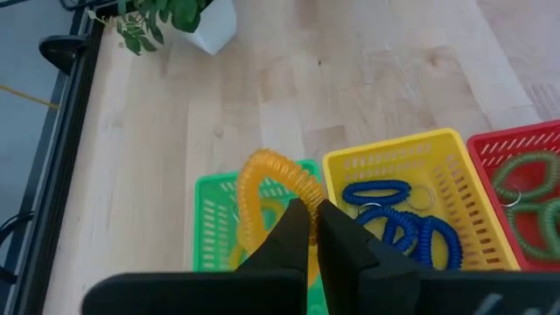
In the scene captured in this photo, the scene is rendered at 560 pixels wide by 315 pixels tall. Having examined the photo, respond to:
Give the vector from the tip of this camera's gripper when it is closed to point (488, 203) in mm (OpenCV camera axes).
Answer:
(140, 12, 94)

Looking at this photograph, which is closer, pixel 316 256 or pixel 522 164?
pixel 316 256

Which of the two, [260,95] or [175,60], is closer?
[260,95]

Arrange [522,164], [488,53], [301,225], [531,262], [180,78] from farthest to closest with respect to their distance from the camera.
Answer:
[180,78], [488,53], [522,164], [531,262], [301,225]

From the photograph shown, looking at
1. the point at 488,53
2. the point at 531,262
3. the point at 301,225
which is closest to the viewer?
the point at 301,225

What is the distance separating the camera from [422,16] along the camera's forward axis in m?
0.349

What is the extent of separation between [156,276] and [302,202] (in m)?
0.070

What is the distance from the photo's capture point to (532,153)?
24.3cm

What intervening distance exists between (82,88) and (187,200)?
25.3 centimetres

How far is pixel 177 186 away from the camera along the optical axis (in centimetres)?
32.6

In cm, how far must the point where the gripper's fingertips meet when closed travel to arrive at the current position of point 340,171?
15.8

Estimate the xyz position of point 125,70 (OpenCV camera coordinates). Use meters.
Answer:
(-0.231, -0.132, 0.413)

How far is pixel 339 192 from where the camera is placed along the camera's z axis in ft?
0.902

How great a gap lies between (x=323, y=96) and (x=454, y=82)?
5.63 inches

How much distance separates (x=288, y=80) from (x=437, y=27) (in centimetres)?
19.1

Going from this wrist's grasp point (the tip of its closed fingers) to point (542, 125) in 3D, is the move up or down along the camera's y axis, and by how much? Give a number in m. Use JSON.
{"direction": "up", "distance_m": 0.046}

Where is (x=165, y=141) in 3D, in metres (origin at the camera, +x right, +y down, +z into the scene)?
(-0.145, -0.024, 0.352)

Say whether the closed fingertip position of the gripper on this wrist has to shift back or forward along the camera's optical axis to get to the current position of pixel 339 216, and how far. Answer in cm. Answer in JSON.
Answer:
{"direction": "back", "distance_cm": 2.1}

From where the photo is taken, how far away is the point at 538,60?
29.8 cm

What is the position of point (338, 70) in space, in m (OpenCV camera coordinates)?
(0.067, -0.109, 0.343)

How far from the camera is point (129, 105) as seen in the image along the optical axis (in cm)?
38.6

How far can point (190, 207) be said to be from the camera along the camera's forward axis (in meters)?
0.313

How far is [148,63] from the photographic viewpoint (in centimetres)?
40.9

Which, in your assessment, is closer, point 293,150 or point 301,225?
point 301,225

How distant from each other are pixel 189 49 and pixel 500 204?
412 mm

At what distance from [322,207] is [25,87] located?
6.806 ft

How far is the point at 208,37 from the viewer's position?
357mm
